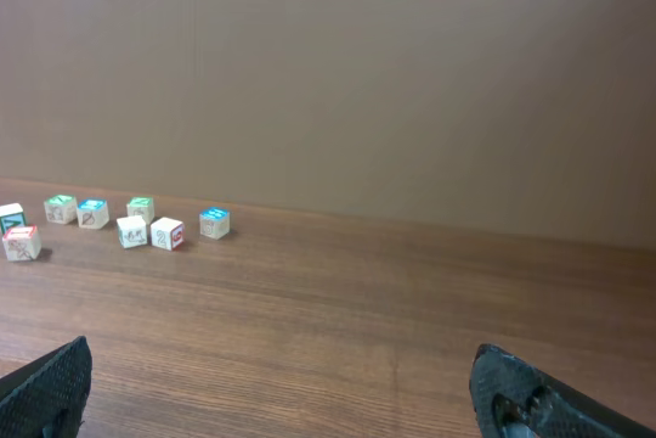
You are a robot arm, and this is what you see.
State whether the pale wooden cube at pixel column 168, row 229 appears left or right of the gripper.
A. right B. left
-> B. left
How far must I push the gripper forward so the fingertips line up with the pale wooden cube at pixel column 168, row 229?
A. 0.629 m B. 0.373 m
-> B. 0.373 m
